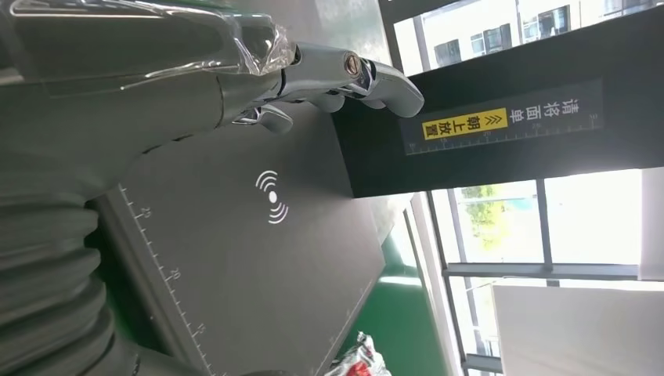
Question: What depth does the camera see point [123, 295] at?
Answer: ~223 mm

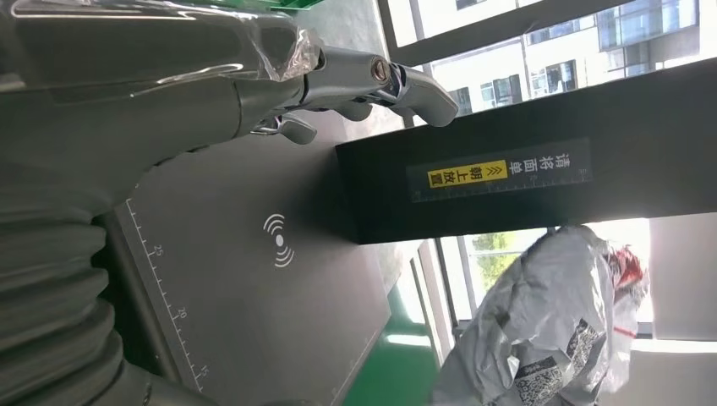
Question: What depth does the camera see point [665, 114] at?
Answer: ~349 mm

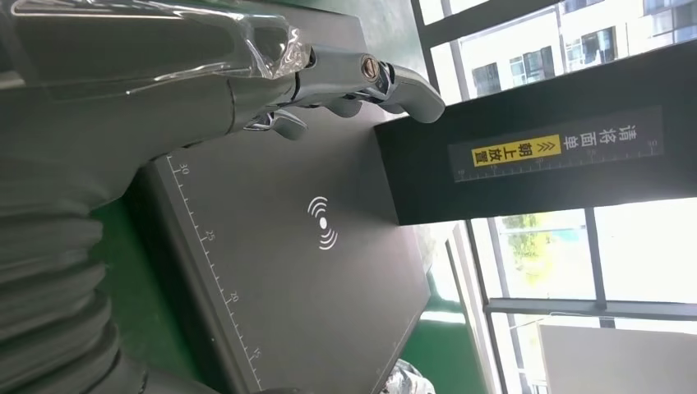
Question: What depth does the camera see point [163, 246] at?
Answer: ~227 mm

